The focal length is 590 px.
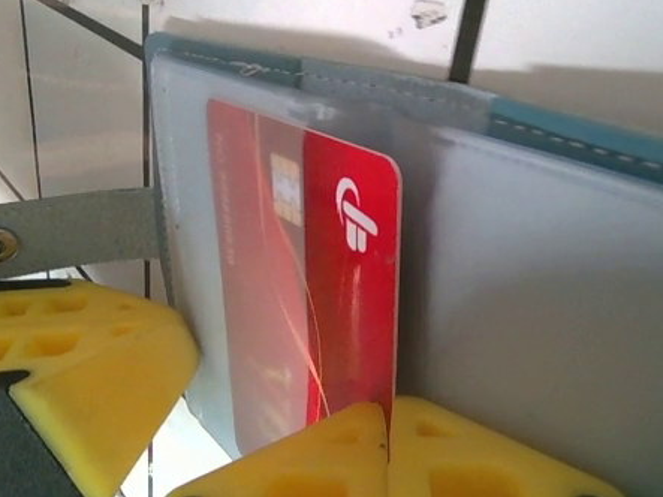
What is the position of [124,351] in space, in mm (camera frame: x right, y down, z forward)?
(-45, 22, 134)

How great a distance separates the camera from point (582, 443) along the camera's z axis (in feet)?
0.227

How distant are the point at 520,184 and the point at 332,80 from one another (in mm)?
43

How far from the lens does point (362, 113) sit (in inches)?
3.33

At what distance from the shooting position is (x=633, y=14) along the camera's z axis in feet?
0.208

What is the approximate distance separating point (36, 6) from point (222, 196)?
0.143 metres

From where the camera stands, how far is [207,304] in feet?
0.453

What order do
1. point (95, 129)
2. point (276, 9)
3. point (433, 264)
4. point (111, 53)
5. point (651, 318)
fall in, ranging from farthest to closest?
point (95, 129) → point (111, 53) → point (276, 9) → point (433, 264) → point (651, 318)

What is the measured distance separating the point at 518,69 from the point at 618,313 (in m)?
0.035

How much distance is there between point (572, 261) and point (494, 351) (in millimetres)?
18

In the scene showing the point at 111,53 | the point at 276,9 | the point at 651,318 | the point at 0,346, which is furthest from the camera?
the point at 111,53

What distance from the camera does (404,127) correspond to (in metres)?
0.079

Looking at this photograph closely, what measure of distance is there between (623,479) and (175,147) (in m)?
0.104

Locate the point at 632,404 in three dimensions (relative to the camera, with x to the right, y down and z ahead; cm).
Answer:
(3.3, 1.7, 6.3)

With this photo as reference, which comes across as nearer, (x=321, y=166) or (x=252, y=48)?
(x=321, y=166)

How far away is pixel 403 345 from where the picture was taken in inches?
3.53

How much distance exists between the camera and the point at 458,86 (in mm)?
83

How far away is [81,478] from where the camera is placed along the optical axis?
128mm

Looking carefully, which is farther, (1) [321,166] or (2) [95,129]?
(2) [95,129]

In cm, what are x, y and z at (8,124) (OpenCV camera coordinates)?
(-14.4, -5.6, 27.2)

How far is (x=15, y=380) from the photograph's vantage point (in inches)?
4.72

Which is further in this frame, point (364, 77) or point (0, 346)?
point (0, 346)

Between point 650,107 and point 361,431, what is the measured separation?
2.15 inches
